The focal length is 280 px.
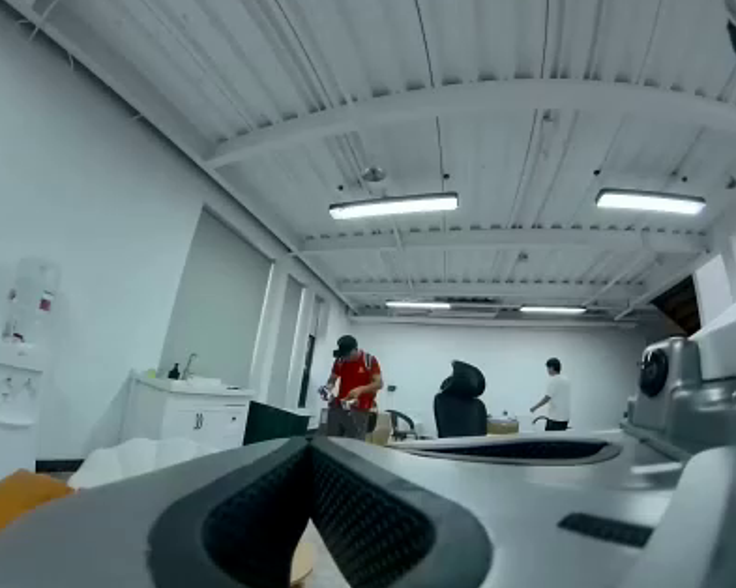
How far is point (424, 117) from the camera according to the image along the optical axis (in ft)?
5.61

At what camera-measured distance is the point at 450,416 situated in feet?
4.25

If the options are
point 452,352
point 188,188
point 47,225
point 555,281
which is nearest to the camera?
point 47,225

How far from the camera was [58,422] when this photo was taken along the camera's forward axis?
1016 mm

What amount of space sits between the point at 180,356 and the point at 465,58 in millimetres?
3145

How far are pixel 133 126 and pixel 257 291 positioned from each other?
89.95 inches

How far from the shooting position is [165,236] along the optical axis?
1.93 m

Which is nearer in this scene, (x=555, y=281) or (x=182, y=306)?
(x=182, y=306)

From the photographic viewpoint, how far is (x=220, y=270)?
8.838 feet

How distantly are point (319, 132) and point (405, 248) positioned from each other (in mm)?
1884

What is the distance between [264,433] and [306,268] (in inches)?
105.20

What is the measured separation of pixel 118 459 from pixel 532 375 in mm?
5743

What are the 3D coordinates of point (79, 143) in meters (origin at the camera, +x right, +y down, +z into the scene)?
(-1.831, -1.052, 1.141)

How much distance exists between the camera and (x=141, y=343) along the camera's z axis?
1.69m

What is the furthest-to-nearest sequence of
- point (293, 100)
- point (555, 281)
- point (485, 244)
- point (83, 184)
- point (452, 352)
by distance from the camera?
point (452, 352) > point (555, 281) > point (485, 244) > point (293, 100) > point (83, 184)

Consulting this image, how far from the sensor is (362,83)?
1694mm

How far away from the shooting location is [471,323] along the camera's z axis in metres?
5.34

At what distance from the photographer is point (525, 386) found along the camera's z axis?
4.81 m

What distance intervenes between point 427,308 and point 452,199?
3148 millimetres

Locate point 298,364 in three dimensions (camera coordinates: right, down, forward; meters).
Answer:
(-1.066, 1.115, 4.279)

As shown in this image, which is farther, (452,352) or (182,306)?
(452,352)

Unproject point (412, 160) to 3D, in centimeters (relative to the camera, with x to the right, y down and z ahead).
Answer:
(41.8, -115.7, 238.7)
